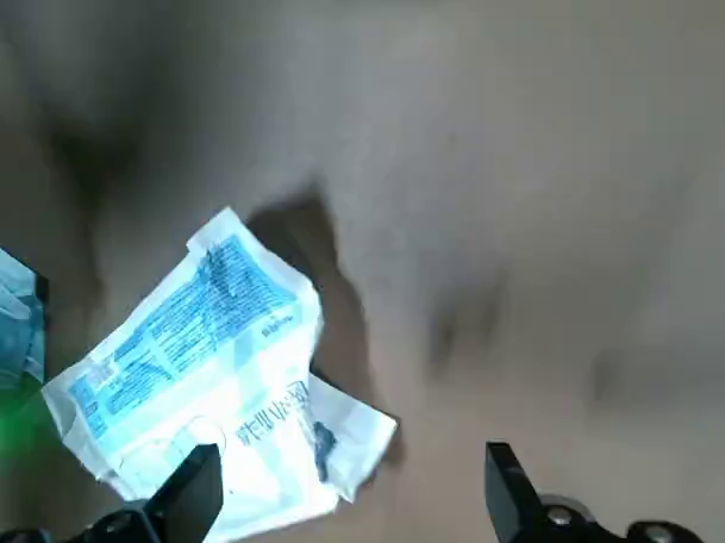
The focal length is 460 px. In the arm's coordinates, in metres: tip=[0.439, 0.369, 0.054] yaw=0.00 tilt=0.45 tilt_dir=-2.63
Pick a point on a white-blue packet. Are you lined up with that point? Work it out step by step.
White-blue packet: pixel (204, 381)
Where the gripper would land: (409, 378)
Offset right in the picture ≈ -0.098 m
Offset up in the picture ≈ -0.012 m
Picture right, in the arm's axes = (cos(yaw), sin(yaw)) = (cos(0.00), sin(0.00)) = (1.000, 0.000)
Picture up, in the arm's axes = (-sin(yaw), cos(yaw)) = (0.000, 1.000)
Move = offset right × picture right + offset up × picture up = -0.098 × (1.000, 0.000) + (-0.012) × (0.000, 1.000) = (-0.098, -0.012) m
Goal = tip + move = (0.439, 0.369) + (-0.098, -0.012) = (0.341, 0.357) m
Length of the move = √((-0.098)² + (-0.012)²) = 0.099 m
Lined up (within 0.02 m)? 0.099 ≥ 0.02, so no
